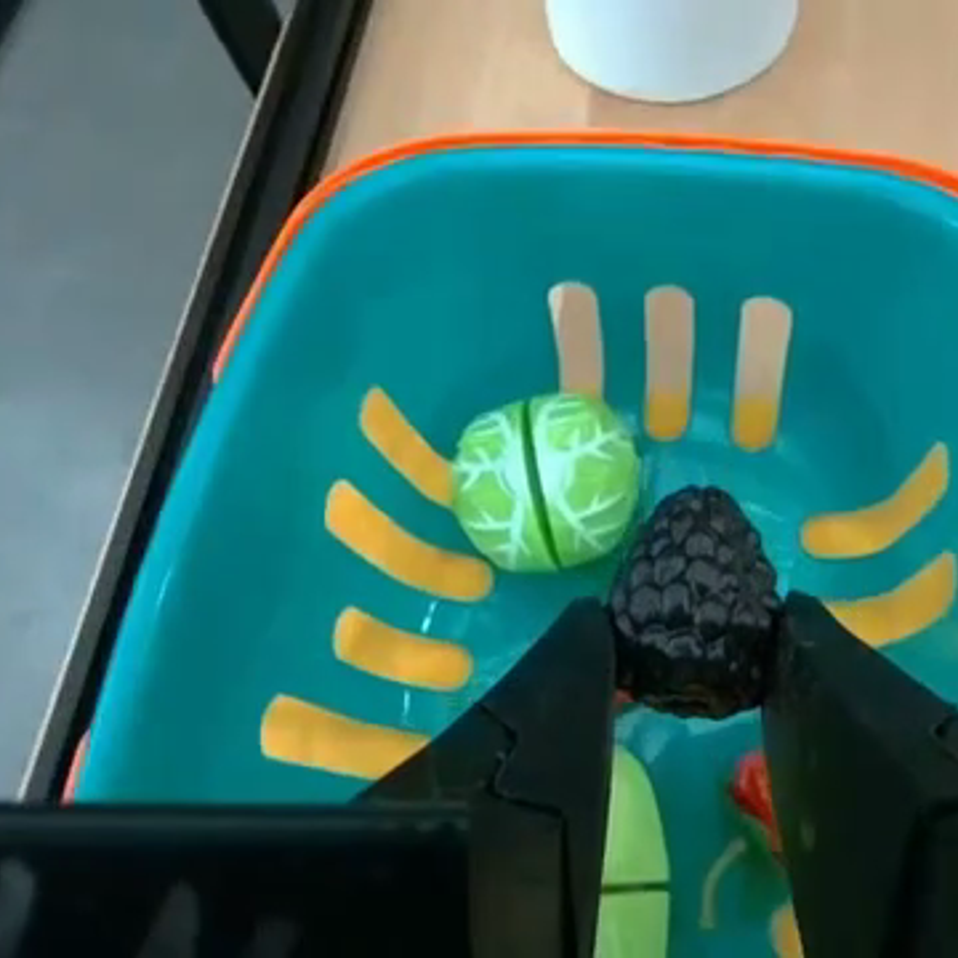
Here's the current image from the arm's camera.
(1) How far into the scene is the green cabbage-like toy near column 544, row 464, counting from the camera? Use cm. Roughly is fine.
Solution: Around 22 cm.
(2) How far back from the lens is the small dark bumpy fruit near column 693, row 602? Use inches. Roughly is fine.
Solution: Maybe 4 in.
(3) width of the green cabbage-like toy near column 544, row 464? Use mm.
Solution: Somewhere near 48 mm.
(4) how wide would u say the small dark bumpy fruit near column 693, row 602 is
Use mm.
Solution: About 20 mm.
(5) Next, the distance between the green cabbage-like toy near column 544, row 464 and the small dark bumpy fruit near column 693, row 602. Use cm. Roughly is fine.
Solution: About 13 cm, straight-line.
